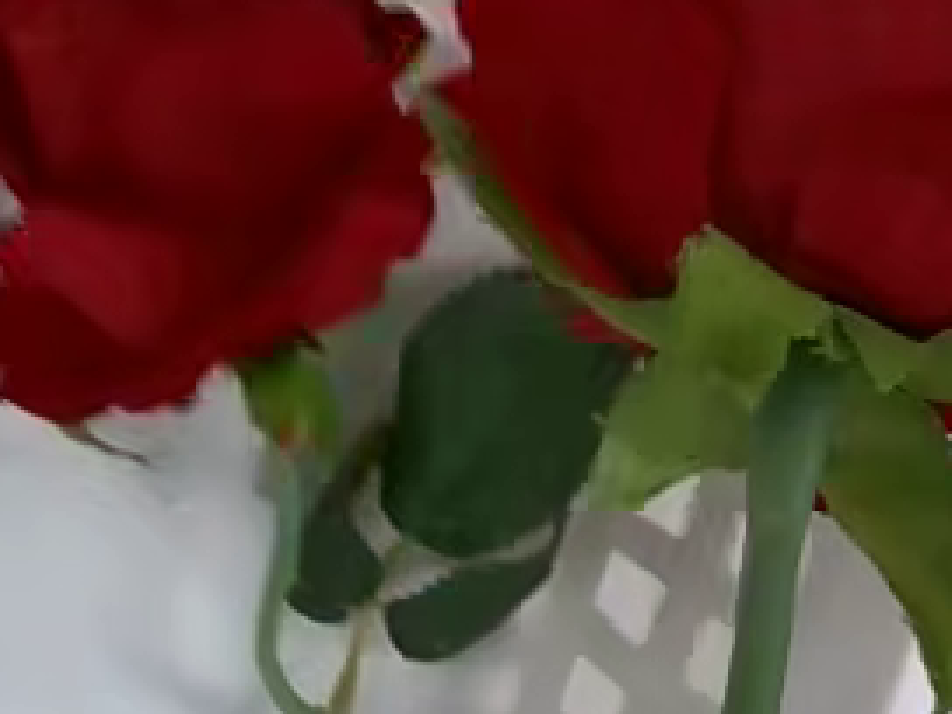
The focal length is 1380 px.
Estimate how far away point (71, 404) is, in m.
0.225
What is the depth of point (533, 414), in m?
0.288
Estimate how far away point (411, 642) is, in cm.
30.4
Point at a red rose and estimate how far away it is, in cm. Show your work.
Pixel: (173, 176)
Edge pixels: (15, 194), (424, 167)
Apparent size = sqrt((424 - 15)^2 + (194 - 167)^2) = 410 px
Real size ≈ 6.1 cm
Distance from the camera = focal length * real size / apparent size = 1380 * 6.1 / 410 = 20.5 cm
